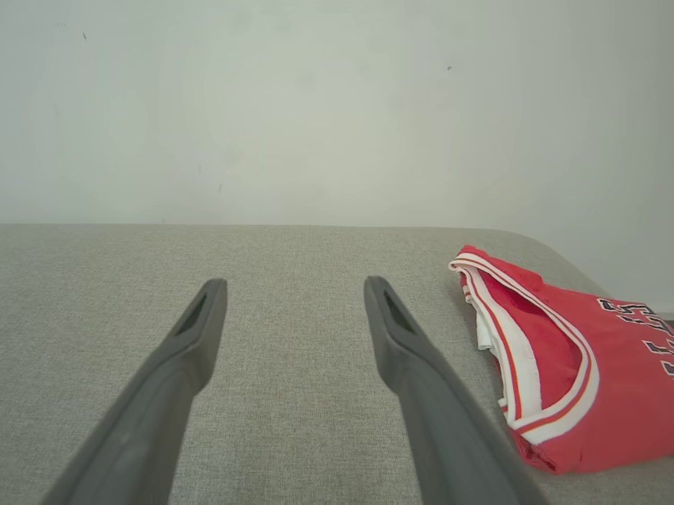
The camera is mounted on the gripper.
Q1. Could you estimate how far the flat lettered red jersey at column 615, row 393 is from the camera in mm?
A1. 228 millimeters

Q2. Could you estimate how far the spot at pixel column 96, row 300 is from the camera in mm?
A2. 301 millimeters

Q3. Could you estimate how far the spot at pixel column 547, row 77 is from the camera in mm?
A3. 593 millimeters

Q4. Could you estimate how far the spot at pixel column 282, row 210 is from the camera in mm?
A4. 664 millimeters

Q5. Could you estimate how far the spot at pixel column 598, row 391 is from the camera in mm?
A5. 226 millimeters

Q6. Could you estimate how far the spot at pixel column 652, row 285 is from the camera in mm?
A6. 799 millimeters

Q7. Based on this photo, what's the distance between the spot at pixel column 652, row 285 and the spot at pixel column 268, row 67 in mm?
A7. 924 millimeters

